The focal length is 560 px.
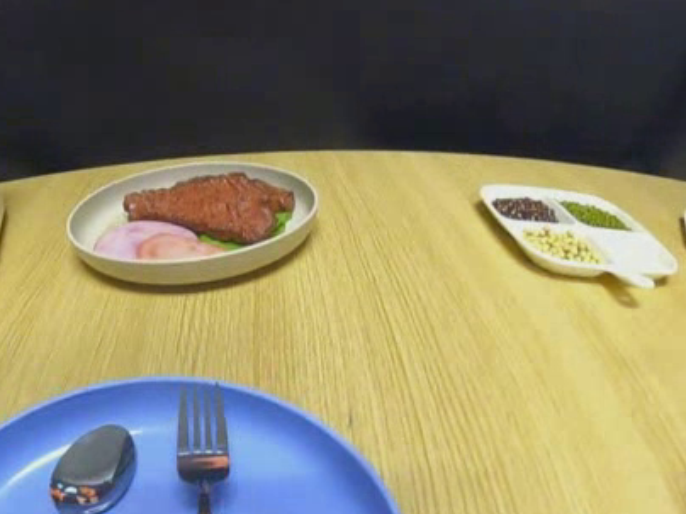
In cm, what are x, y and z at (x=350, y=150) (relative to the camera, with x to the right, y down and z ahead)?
(1.6, -16.9, 75.3)

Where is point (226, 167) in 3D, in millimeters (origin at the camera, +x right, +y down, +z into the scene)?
(-108, -104, 536)

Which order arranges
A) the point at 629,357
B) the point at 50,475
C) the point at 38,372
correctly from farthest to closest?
the point at 629,357, the point at 38,372, the point at 50,475

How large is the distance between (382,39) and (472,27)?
122mm

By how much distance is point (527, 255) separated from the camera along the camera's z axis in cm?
44.7

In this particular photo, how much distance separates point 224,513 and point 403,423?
0.109m

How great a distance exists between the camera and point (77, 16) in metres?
0.614

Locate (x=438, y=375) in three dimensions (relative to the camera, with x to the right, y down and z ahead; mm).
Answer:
(56, 75, 311)

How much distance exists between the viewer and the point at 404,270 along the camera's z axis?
41.6cm

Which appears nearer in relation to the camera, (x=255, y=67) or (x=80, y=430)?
(x=80, y=430)

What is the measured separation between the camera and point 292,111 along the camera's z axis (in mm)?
720

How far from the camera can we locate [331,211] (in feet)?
1.676

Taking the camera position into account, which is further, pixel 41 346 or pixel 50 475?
pixel 41 346

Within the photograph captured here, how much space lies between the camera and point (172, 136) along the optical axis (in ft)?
2.385

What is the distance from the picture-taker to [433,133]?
0.746 m

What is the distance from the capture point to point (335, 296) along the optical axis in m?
0.382

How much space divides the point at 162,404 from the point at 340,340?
12.4cm

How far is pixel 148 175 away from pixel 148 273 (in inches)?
7.47

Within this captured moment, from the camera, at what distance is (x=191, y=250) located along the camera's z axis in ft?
1.340

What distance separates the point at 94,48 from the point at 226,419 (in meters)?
0.631

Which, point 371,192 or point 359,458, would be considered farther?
point 371,192

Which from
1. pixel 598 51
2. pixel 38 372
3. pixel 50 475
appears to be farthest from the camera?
pixel 598 51

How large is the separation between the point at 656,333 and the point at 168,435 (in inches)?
13.39
